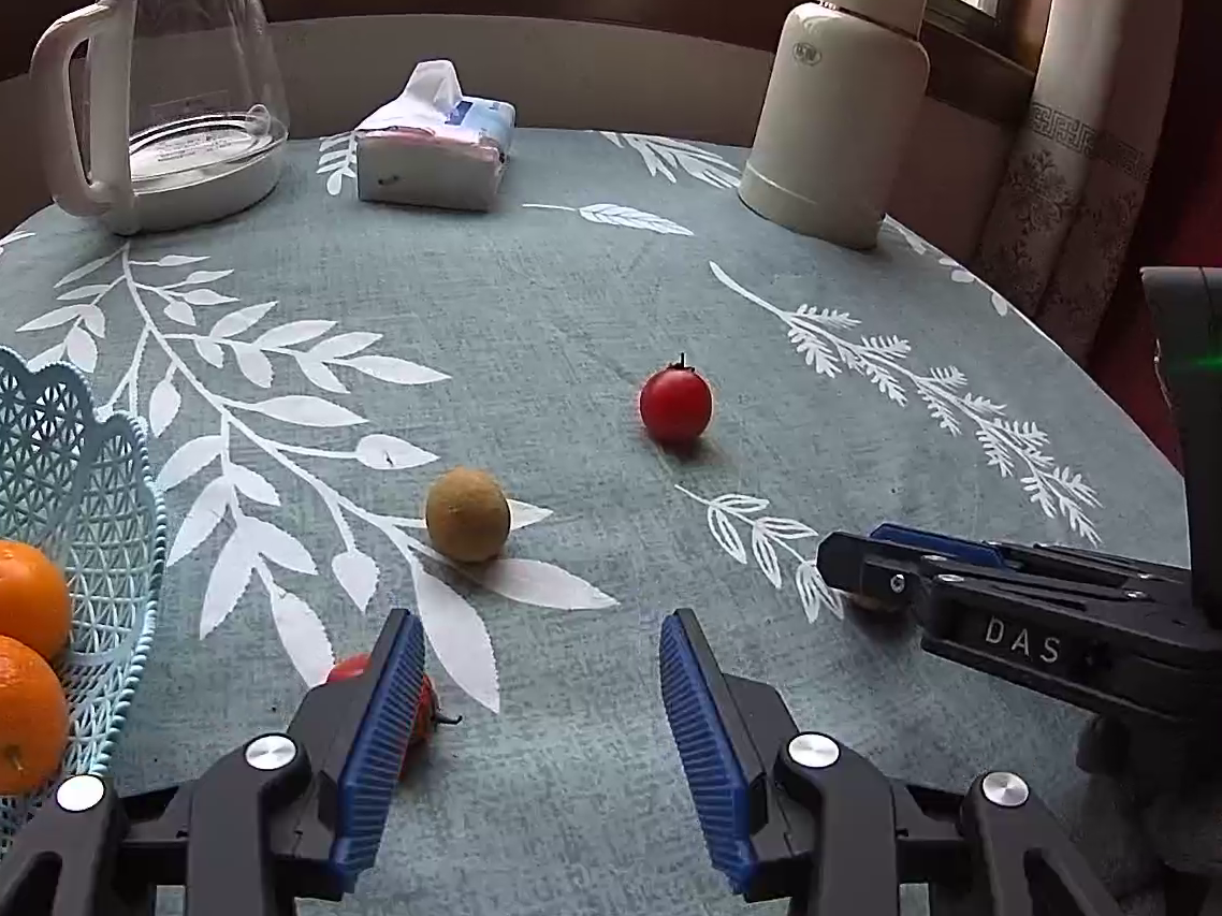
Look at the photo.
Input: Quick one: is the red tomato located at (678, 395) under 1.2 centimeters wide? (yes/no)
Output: No.
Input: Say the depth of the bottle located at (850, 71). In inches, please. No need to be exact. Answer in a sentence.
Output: The range from the camera to the bottle located at (850, 71) is 15 inches.
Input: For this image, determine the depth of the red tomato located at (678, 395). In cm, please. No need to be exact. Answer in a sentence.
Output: The camera is separated from the red tomato located at (678, 395) by 25 centimeters.
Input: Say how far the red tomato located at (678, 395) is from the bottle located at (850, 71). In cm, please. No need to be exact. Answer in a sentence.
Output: The red tomato located at (678, 395) and the bottle located at (850, 71) sit about 33 centimeters from each other.
